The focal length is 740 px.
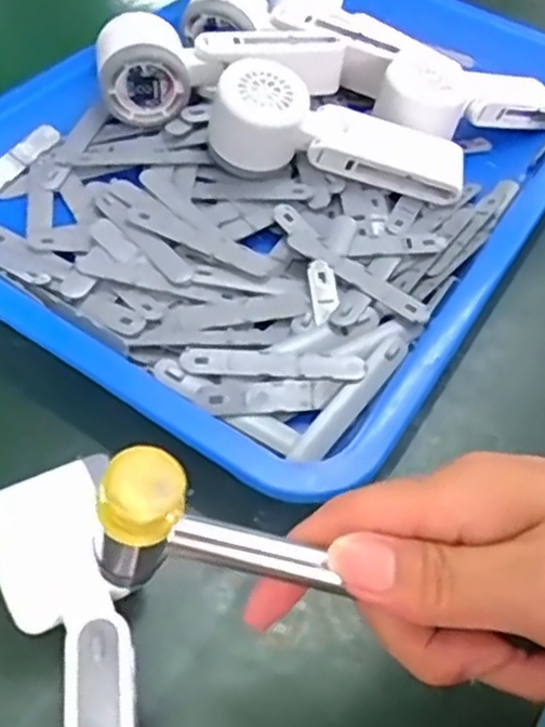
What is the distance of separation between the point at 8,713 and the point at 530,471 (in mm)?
223

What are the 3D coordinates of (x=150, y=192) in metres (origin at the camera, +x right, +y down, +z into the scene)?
(-0.076, -0.107, 0.461)

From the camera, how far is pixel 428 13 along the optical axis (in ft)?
2.012

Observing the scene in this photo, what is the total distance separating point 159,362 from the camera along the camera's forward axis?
37.7 cm

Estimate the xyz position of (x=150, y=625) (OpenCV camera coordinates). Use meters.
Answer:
(-0.051, 0.110, 0.325)

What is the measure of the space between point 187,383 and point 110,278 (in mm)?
86

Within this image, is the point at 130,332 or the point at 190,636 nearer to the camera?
the point at 190,636

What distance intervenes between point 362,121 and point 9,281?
23.8 centimetres

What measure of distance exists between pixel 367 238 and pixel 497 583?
0.912ft

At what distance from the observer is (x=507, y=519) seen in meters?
0.217

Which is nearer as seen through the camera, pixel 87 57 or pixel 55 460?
pixel 55 460

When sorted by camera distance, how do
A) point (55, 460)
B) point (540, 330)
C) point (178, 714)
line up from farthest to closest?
point (540, 330), point (55, 460), point (178, 714)

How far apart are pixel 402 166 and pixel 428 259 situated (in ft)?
0.224

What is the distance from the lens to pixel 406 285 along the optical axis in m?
0.436

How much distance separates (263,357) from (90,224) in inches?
5.59

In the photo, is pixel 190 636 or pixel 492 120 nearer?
pixel 190 636

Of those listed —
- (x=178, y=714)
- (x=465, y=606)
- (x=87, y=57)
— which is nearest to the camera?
(x=465, y=606)

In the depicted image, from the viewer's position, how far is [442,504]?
0.225 metres

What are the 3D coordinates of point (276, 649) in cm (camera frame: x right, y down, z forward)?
(0.2, 12.0, 32.3)

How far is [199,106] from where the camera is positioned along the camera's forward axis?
1.609 ft

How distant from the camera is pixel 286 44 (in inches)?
19.58

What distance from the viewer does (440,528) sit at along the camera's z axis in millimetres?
225

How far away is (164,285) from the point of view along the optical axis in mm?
416
